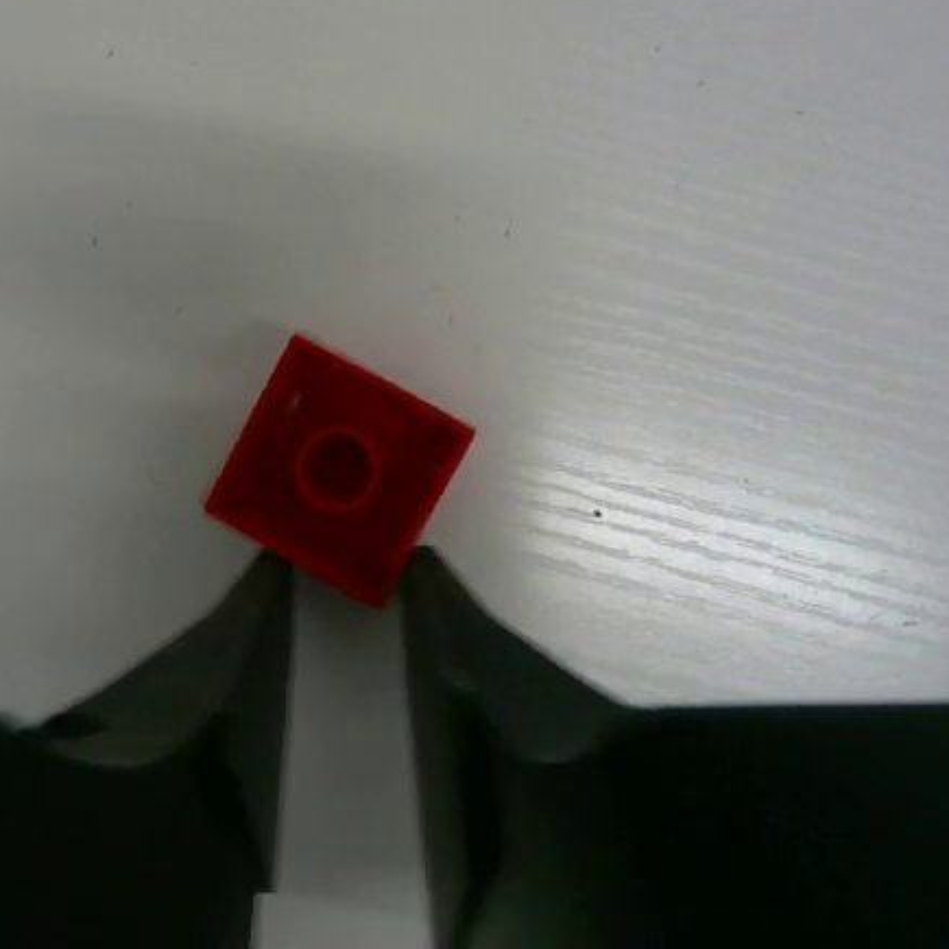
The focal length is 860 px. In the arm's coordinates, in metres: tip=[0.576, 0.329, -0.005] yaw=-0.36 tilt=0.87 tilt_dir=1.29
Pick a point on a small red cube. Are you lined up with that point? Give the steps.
Small red cube: at (339, 467)
Where the gripper would land if lowered vertically: (346, 560)
Error right in the picture ≈ 0.000 m
Error up in the picture ≈ 0.016 m
Picture right, in the arm's axes = (cos(yaw), sin(yaw)) = (cos(-0.36), sin(-0.36)) = (0.936, -0.352)
Picture up, in the arm's axes = (-sin(yaw), cos(yaw)) = (0.352, 0.936)
Move = error right × picture right + error up × picture up = 0.000 × (0.936, -0.352) + 0.016 × (0.352, 0.936) = (0.006, 0.015) m
New position = tip + move = (0.576, 0.329) + (0.006, 0.015) = (0.582, 0.344) m
Length of the move = √(0.006² + 0.015²) = 0.016 m
Lined up (within 0.02 m)? 0.016 < 0.02, so yes
